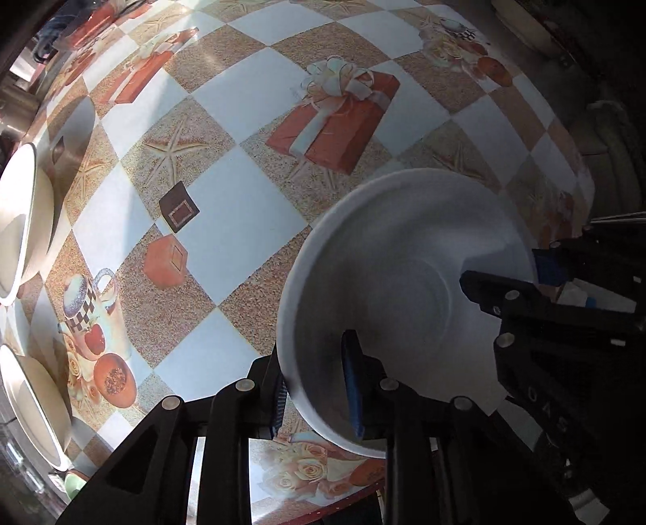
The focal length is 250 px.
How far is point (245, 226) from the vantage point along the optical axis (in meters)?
0.126

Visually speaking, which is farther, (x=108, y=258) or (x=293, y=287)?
(x=108, y=258)

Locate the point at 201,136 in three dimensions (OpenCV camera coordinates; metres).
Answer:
(-0.069, -0.083, 0.120)

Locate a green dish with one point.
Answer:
[75, 485]

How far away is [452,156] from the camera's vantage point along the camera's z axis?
132mm

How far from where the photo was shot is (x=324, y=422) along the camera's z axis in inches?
3.57

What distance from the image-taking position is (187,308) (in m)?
0.125

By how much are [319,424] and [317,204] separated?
10.6 centimetres

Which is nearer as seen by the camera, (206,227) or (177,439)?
(177,439)

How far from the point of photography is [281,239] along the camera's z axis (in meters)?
0.128

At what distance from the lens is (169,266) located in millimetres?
123

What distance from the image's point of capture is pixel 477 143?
13.3 cm

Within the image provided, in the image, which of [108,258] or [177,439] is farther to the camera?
[108,258]

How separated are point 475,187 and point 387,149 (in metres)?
0.060

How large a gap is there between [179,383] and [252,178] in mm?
129

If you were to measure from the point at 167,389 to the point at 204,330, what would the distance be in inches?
2.11

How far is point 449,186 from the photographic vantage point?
9.1 centimetres

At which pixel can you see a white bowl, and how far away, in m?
(404, 250), 0.124 m

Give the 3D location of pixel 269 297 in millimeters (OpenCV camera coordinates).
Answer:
(-25, 12, 129)
